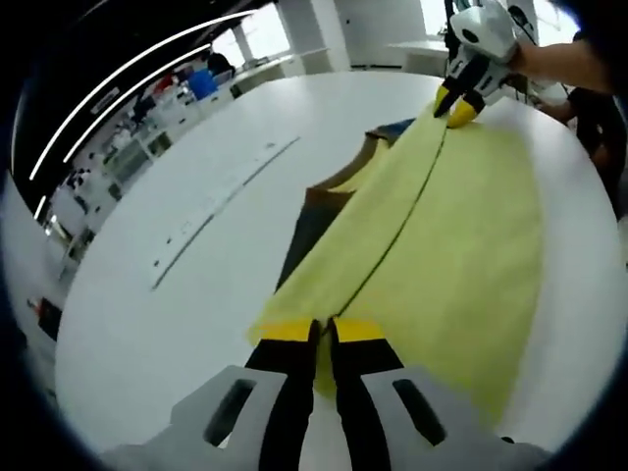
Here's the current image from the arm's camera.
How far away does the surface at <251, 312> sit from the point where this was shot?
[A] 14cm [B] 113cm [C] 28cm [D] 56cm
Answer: A
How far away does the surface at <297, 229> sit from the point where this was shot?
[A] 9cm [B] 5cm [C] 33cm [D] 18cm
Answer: D
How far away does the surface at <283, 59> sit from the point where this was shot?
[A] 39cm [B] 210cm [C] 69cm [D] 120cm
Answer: B
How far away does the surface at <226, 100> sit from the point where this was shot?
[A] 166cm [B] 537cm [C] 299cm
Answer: A
